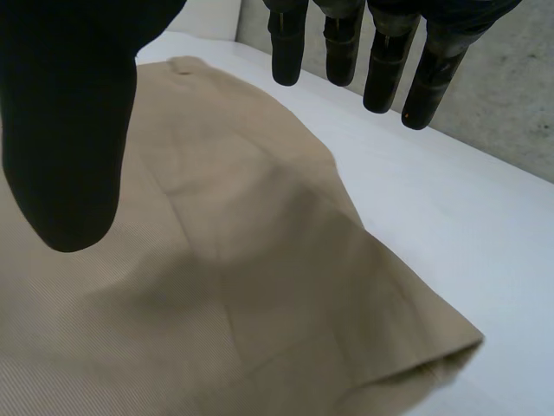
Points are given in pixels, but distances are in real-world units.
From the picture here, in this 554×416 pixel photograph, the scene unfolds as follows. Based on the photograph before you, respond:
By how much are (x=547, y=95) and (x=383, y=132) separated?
27.1 cm

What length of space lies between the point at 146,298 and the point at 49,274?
0.056 metres

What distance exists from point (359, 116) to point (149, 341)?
54.6 cm

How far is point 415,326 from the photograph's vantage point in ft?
0.715

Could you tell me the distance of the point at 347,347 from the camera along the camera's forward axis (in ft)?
0.645

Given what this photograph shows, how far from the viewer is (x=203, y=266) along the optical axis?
225 mm

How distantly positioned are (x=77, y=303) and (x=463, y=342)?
0.757 feet

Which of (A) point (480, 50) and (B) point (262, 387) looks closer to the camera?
(B) point (262, 387)

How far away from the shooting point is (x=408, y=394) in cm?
17.9

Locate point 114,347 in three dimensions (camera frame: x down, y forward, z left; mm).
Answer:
(70, 167, 79)

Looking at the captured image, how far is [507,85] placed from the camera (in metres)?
0.585

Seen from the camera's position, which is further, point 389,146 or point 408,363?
point 389,146

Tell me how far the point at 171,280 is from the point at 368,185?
25.5cm

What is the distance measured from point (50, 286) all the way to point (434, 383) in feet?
0.716

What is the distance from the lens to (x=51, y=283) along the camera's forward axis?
18.7 centimetres

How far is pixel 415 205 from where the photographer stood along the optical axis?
1.225ft

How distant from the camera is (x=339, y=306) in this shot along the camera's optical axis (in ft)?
0.724

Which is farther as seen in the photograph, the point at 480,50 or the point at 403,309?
the point at 480,50

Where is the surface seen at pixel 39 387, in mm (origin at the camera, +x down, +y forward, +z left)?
(78, 144, 100)

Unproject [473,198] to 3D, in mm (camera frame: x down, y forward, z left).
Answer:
(-9, 435, -257)

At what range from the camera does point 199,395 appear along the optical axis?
0.518ft
